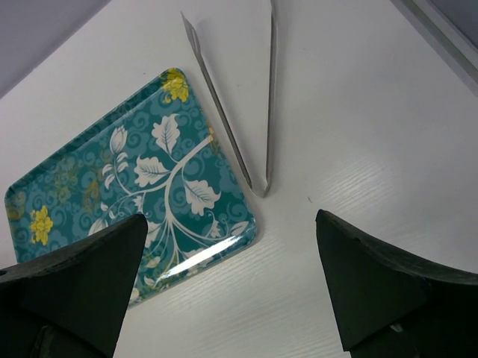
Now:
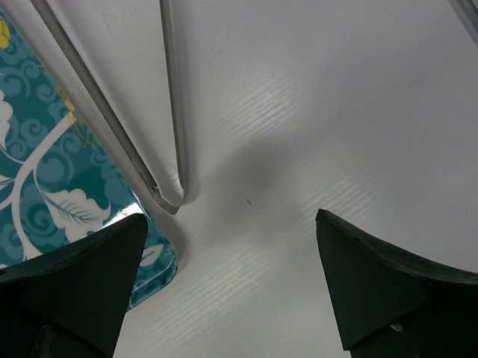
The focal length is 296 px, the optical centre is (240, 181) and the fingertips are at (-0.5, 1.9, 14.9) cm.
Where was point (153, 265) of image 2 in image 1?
[240, 235]
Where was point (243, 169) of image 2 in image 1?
[308, 177]
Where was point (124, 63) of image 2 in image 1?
[244, 110]
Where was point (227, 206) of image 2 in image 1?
[294, 201]
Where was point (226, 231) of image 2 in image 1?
[291, 218]
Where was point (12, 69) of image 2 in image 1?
[184, 112]
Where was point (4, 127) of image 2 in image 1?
[173, 142]
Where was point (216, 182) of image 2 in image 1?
[289, 184]
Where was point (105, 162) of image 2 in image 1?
[223, 165]
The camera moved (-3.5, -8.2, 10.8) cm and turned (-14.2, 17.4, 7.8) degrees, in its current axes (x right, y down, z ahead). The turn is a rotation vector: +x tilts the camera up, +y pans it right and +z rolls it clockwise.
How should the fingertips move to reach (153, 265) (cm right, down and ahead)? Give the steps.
Same point in image 1: (240, 235)
Lens distortion: small
Without the rotation = (240, 235) rotated by (14.2, -17.4, -7.8) degrees = (150, 167)
Disparity in y = 167 - 265 = -98 px
Pixels from centre = 167 - 181 = -14 px
Depth = (focal length * move down - pixels from centre * move ahead) / disparity = (296 * (-8.2) - (-14) * 10.8) / (-98) = (-2427.2 - (-151.2)) / (-98) = -2276 / (-98) = 23.2 cm
Right of the camera = (x - centre x) * depth / focal length = (153 - 240) * 23.2 / 296 = -6.8 cm
Down from the camera = (y - centre y) * depth / focal length = (265 - 181) * 23.2 / 296 = 6.6 cm
Offset = (right, down, depth) - fingertips = (-6.8, 6.6, 23.2) - (-0.5, 1.9, 14.9) = (-6.3, 4.7, 8.3) cm
Between the fingers? no
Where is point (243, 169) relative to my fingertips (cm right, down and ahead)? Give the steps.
Same point in image 1: (308, 177)
Lens distortion: small
Without the rotation = (308, 177) rotated by (14.2, -17.4, -7.8) degrees = (211, 99)
Disparity in y = 99 - 169 = -70 px
Pixels from centre = 99 - 181 = -82 px
Depth = (focal length * move down - pixels from centre * move ahead) / disparity = (296 * (-8.2) - (-82) * 10.8) / (-70) = (-2427.2 - (-885.6)) / (-70) = -1541.6 / (-70) = 22.0 cm
Right of the camera = (x - centre x) * depth / focal length = (243 - 240) * 22.0 / 296 = 0.2 cm
Down from the camera = (y - centre y) * depth / focal length = (169 - 181) * 22.0 / 296 = -0.9 cm
Offset = (right, down, depth) - fingertips = (0.2, -0.9, 22.0) - (-0.5, 1.9, 14.9) = (0.7, -2.8, 7.1) cm
Between the fingers? no
